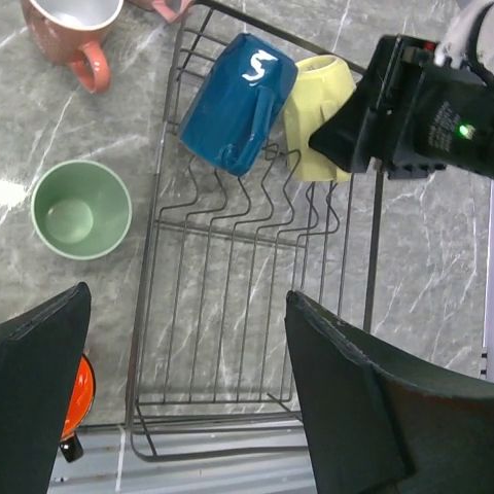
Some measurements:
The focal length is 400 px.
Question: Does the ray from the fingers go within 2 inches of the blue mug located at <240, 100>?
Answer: No

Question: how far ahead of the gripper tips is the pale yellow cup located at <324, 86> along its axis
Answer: 11.2 inches

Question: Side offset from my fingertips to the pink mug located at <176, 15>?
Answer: Left: 1.0 inches

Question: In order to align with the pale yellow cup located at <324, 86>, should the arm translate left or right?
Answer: Right

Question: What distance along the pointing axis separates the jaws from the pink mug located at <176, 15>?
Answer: 13.3 inches

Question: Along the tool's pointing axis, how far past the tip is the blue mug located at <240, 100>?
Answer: 9.6 inches

